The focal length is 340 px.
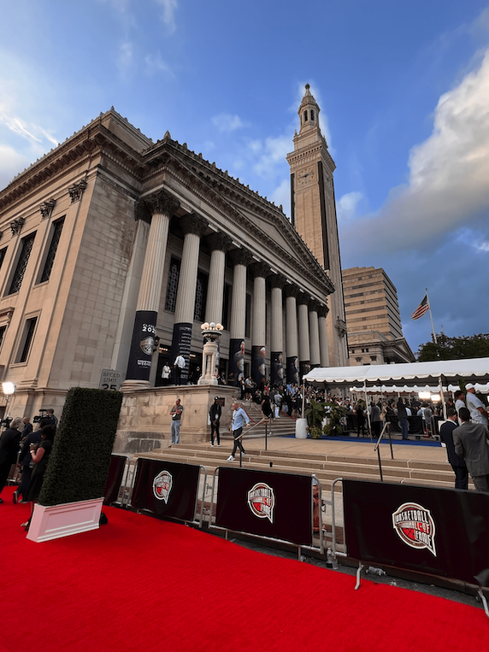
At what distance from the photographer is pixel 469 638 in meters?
3.58

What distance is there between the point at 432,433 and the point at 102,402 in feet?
60.3

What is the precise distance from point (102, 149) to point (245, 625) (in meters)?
24.9

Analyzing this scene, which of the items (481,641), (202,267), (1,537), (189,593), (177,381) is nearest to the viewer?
(481,641)

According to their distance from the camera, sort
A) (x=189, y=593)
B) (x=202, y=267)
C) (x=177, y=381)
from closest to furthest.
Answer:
(x=189, y=593) → (x=177, y=381) → (x=202, y=267)

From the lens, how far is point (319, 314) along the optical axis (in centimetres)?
4133

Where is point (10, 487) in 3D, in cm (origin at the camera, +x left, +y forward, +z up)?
(690, 1127, -471)

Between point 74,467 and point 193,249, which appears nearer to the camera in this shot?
point 74,467

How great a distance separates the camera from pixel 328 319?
4713 centimetres

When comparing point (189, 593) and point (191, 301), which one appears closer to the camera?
point (189, 593)

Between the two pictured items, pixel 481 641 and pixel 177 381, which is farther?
pixel 177 381

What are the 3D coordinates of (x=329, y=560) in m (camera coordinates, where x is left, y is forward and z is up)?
(-1.35, 5.60, -3.59)

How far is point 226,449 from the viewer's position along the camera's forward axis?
42.3 ft

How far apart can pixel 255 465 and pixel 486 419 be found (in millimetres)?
7202

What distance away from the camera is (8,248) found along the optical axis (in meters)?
27.2

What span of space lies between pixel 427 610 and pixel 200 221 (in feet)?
79.3

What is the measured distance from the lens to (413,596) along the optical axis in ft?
14.7

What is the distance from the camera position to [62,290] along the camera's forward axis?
20.1 meters

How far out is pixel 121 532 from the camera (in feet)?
22.9

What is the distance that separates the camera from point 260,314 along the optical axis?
30.0m

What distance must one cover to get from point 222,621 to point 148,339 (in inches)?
696

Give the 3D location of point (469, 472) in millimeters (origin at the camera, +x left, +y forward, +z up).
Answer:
(-3836, 5784, -2443)

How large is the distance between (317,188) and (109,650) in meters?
56.3
